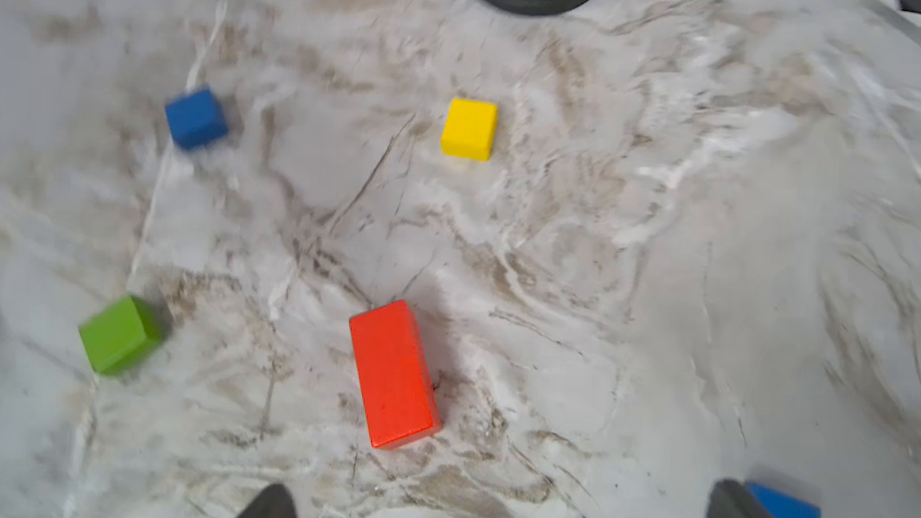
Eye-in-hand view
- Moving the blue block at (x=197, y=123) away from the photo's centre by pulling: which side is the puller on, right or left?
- left
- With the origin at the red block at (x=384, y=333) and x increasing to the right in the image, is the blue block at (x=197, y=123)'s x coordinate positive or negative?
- negative
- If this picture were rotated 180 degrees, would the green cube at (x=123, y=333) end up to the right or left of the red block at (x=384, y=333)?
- right
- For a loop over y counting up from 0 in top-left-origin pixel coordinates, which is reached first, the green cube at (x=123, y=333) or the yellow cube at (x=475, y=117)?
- the yellow cube
